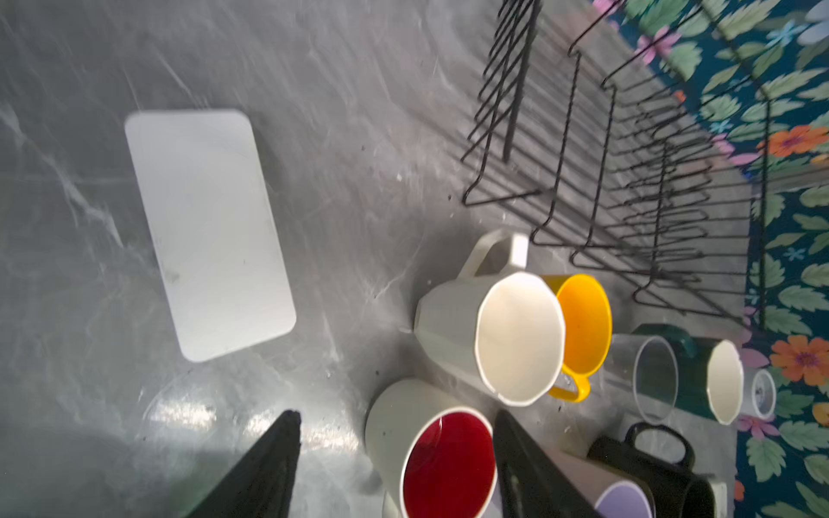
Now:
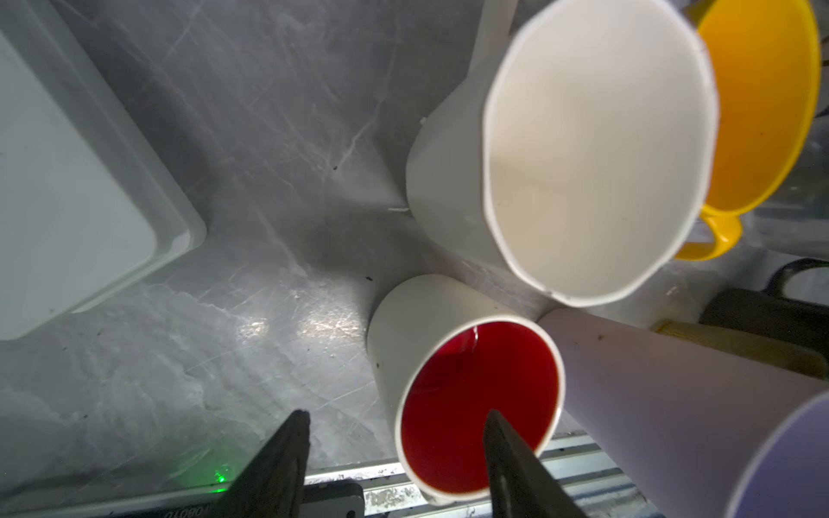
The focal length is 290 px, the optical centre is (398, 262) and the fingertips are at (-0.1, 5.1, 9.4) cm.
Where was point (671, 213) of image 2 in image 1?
[550, 366]
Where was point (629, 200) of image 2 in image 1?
[534, 356]
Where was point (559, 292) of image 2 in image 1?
[501, 394]
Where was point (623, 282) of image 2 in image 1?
[531, 395]
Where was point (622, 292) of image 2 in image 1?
[530, 400]
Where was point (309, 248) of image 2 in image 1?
[346, 343]
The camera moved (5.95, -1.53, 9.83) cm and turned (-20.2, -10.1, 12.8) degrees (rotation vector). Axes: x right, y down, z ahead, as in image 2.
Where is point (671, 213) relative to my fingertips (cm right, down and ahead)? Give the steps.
Match in image 1: (550, 366)
Lens distortion: small
With the camera's turn undone = (550, 366) rotated by (20.2, 10.1, -12.8) degrees = (624, 222)
Shift in x = 624 - 671 = -47 px
Pixels from centre = 624 - 398 = 226 px
Depth = (focal length × move right - pixels from centre × move ahead) / shift = (290 × 5.95 - 226 × 9.83) / (-47) = (1725.5 - 2221.58) / (-47) = -496.08 / (-47) = 10.6 cm
Right of the camera = (x - centre x) × depth / focal length = (671 - 398) × 10.6 / 290 = 10.0 cm
Down from the camera = (y - centre y) × depth / focal length = (213 - 262) × 10.6 / 290 = -1.8 cm
Offset = (right, down, depth) - fingertips = (10.0, -1.8, 10.6) - (-0.1, 5.1, 9.4) = (10.1, -6.9, 1.2) cm
Between the fingers? no
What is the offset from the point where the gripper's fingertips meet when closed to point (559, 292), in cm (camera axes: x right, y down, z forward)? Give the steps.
Match in image 1: (501, 394)
Lens distortion: small, but non-square pixels can throw off triangulation
Estimated depth ≈ 8.9 cm
Right of the camera = (x - centre x) × depth / focal length = (559 - 398) × 8.9 / 290 = 4.9 cm
Down from the camera = (y - centre y) × depth / focal length = (292 - 262) × 8.9 / 290 = 0.9 cm
Offset = (right, down, depth) - fingertips = (4.9, 0.9, 8.9) - (-0.1, 5.1, 9.4) = (5.0, -4.2, -0.5) cm
Between the fingers? no
